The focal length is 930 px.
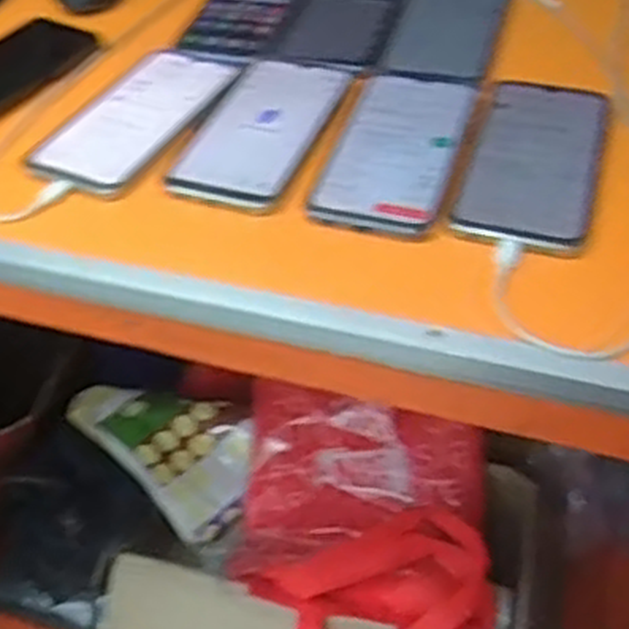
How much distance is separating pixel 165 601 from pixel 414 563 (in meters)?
0.254

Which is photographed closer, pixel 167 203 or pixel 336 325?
pixel 336 325

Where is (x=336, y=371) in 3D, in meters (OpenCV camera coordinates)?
(0.012, 0.031, 0.515)

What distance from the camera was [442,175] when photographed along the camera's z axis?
58.2 cm

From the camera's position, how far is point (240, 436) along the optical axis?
3.613 ft

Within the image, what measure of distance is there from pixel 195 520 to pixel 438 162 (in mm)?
598

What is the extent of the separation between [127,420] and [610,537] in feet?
1.906

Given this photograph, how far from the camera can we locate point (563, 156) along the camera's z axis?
0.596 metres

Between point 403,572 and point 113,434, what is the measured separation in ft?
1.200

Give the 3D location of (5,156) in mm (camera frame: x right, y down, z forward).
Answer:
(-206, -105, 601)

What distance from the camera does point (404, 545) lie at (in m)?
0.943

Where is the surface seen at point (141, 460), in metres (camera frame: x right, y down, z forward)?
(-0.197, 0.166, 1.061)

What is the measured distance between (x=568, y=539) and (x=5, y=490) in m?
0.665

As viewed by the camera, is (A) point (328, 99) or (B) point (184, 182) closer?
(B) point (184, 182)

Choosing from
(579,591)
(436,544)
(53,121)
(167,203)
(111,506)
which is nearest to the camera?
(167,203)

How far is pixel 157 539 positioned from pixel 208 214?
0.565 m

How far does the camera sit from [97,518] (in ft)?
3.345

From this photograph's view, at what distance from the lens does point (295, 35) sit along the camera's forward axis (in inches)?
28.37

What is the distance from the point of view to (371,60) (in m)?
0.683

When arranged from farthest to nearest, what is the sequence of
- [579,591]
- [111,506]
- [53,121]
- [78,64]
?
[579,591] → [111,506] → [78,64] → [53,121]

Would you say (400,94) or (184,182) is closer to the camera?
(184,182)

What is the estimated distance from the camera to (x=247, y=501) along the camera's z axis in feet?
3.487

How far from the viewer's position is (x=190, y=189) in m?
0.580
